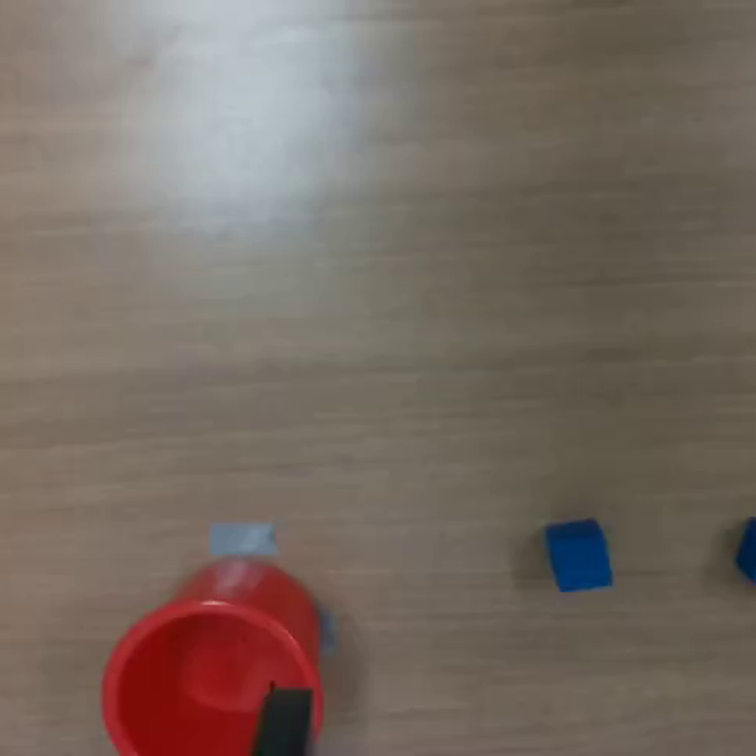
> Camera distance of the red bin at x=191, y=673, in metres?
0.486
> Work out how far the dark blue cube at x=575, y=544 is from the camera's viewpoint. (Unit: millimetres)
451
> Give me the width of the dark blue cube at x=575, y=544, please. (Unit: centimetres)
2.7
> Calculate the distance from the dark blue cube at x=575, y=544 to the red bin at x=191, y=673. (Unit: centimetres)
20.2
